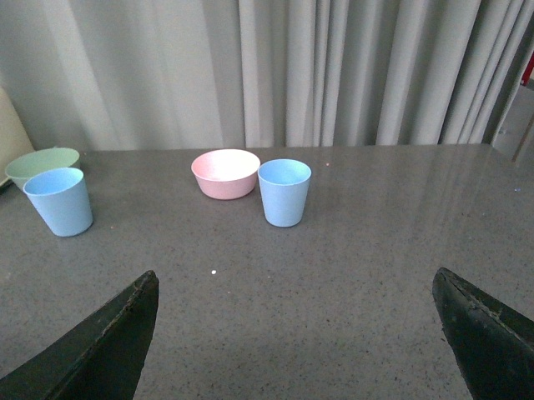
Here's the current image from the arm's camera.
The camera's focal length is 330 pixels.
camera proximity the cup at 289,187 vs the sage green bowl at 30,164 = cup
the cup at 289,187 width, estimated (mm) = 64
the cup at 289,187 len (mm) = 103
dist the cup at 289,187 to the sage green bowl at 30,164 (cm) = 52.5
